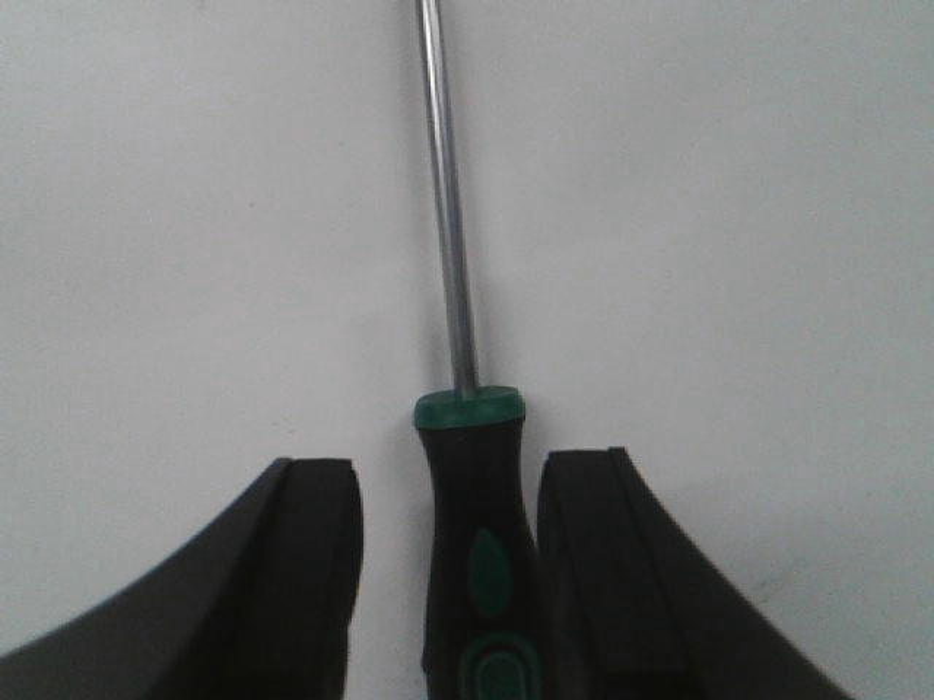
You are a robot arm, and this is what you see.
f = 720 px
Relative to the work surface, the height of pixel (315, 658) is 0.107 m.
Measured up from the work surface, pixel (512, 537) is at 0.032 m.
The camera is 0.178 m above the work surface.
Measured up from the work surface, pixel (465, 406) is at 0.028 m.
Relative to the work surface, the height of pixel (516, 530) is 0.031 m.
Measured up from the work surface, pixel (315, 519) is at 0.085 m.
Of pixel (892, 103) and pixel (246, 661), pixel (246, 661) is higher.
